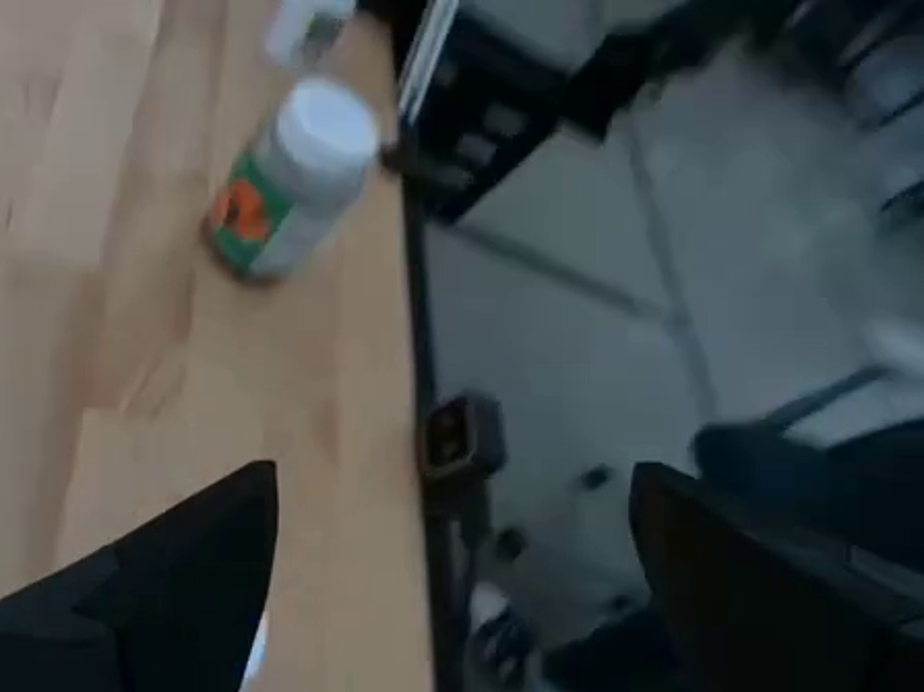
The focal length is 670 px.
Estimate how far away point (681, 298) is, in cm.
256.2
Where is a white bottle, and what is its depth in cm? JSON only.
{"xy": [288, 48], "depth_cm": 49.3}
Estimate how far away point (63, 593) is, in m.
0.062
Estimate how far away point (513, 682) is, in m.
1.321
